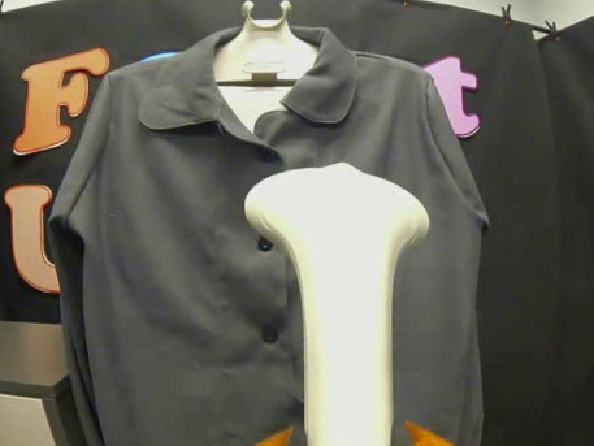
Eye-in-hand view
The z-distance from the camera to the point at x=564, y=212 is 119.6 cm.
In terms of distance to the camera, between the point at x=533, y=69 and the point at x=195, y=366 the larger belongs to the point at x=533, y=69.
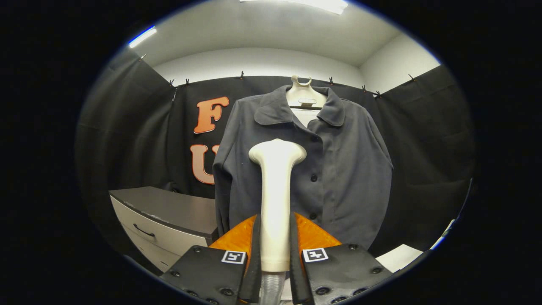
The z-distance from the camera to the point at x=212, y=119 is 97.9 cm.
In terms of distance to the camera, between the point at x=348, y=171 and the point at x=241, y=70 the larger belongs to the point at x=241, y=70.
